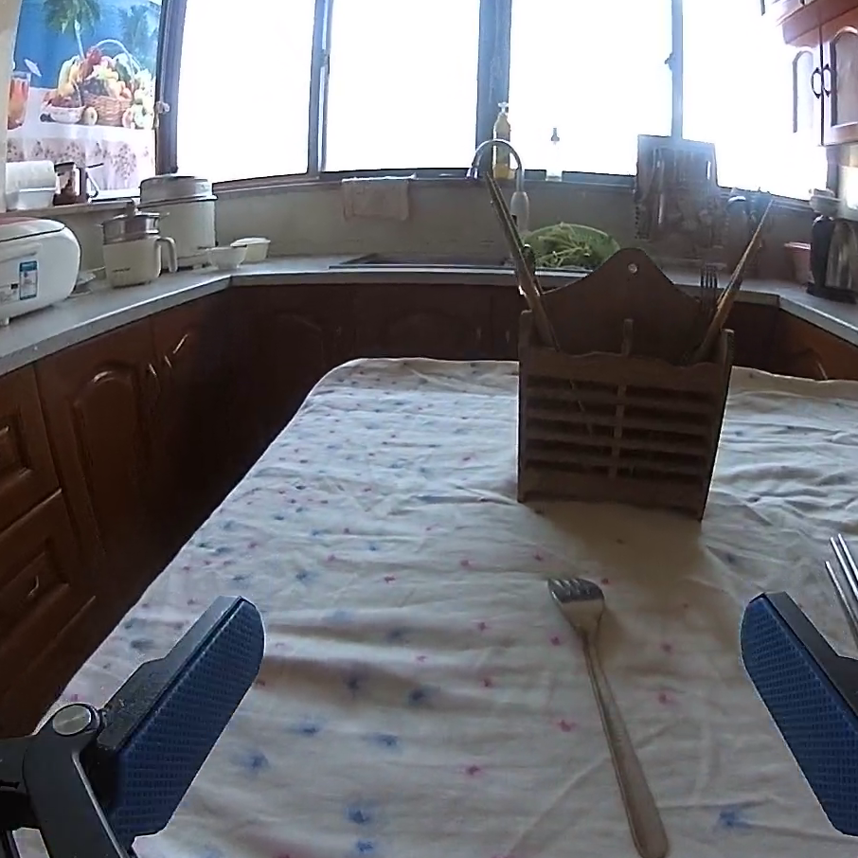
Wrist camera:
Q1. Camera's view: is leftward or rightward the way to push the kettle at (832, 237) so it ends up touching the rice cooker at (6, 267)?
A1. Leftward.

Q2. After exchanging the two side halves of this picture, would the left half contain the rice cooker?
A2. No.

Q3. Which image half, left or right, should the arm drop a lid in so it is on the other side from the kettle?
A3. Left.

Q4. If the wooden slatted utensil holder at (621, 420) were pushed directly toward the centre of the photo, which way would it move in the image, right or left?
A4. Left.

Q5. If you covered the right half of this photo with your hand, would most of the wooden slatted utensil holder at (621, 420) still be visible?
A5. No.

